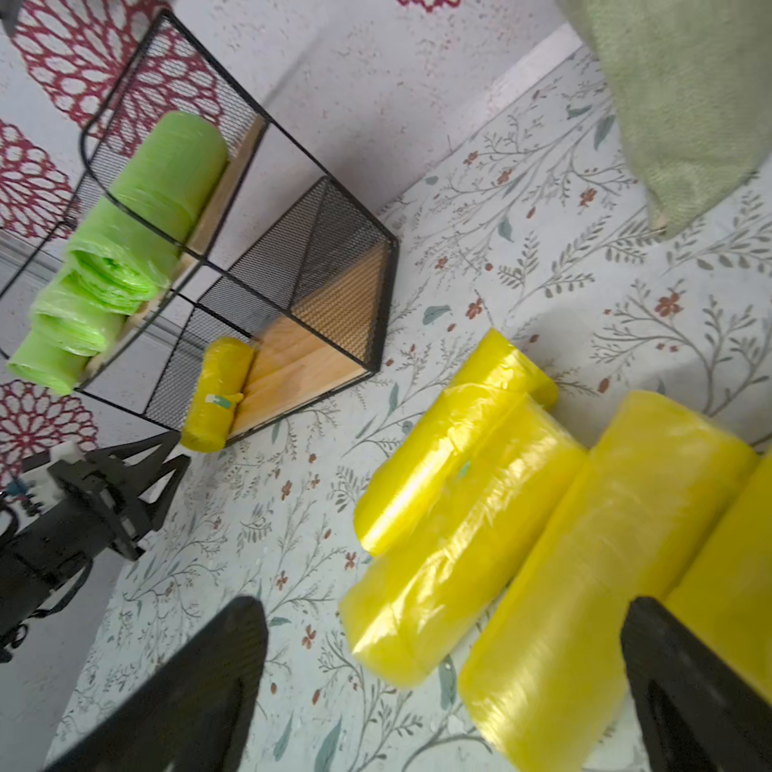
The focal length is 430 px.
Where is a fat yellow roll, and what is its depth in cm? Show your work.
Location: (496, 376)
Opposite edges: (362, 545), (528, 359)
Span in the image = √((528 − 362)² + (545 − 359)²) = 249 px
True span ≈ 13.3 cm
Depth = focal length × true span ÷ span in the image = 430 × 13.3 ÷ 249 = 23.0 cm
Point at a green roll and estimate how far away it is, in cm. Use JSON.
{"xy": [46, 365], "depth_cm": 40.4}
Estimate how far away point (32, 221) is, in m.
0.655
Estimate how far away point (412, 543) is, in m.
0.207
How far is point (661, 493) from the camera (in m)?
0.151
